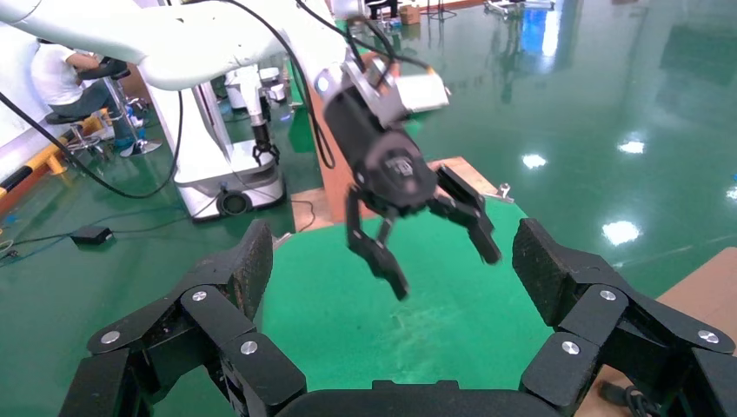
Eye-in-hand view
What's the camera's distance to the point at (x=37, y=252)? -> 1.85 m.
Find the distance between the point at (x=701, y=197) and the camera. -> 1.22 m.
Judging from the image, how far is the point at (x=689, y=148) from the point at (x=701, y=197)? -> 0.39 m.
Check which of the point at (x=527, y=165) and the point at (x=166, y=236) is farther from the camera. -> The point at (x=166, y=236).
Guess how far the point at (x=109, y=221) is from the lens. -> 2.05 m.
